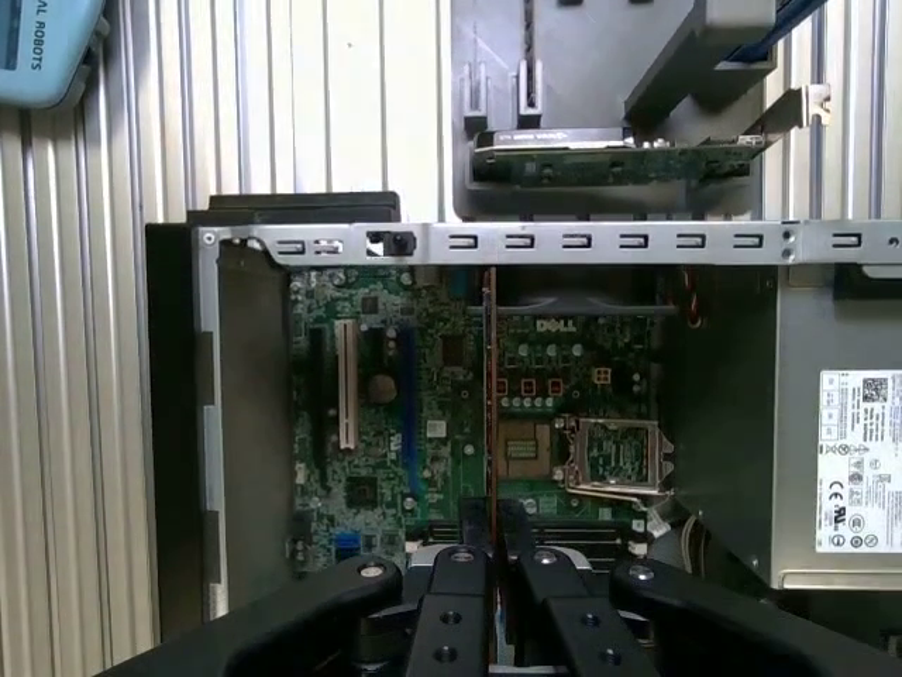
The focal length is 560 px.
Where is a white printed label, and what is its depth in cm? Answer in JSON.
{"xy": [860, 459], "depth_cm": 23.2}
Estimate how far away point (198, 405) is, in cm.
23.1
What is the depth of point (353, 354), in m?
0.375
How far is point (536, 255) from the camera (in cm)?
21.8
